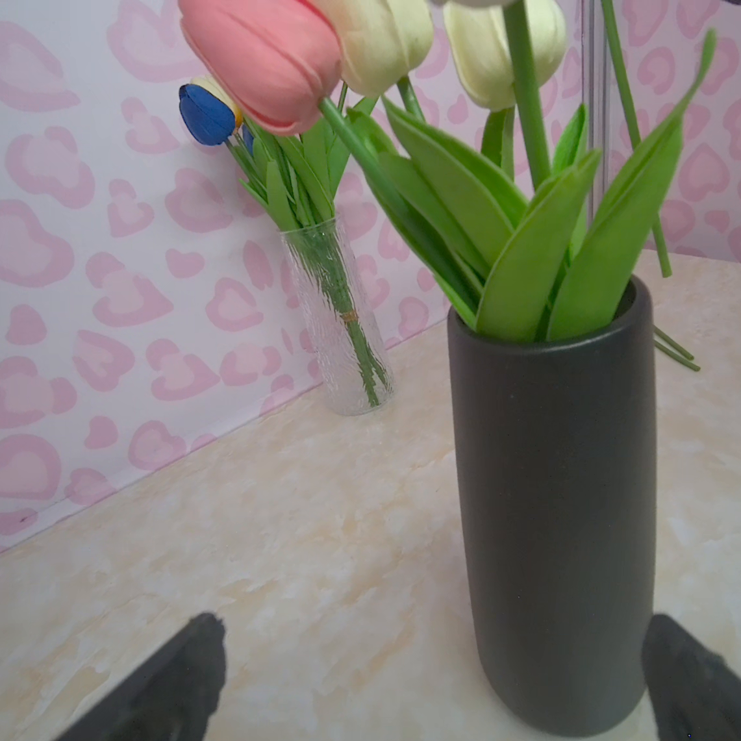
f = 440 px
Projected onto the approach axis, the distance from the fingertips to the yellow tulip at (386, 30) comes to 10.7 cm.
The horizontal and vertical correction to target the tall leaf at (519, 280) is 2.7 cm to the right and 5.9 cm up.
The planar move that aligns the end effector with the black vase at (554, 407) is 4.0 cm to the right and 2.3 cm up.
Aligning the claw with the yellow tulip at (386, 30) in the end effector's frame takes 1.1 cm to the left and 12.0 cm up.
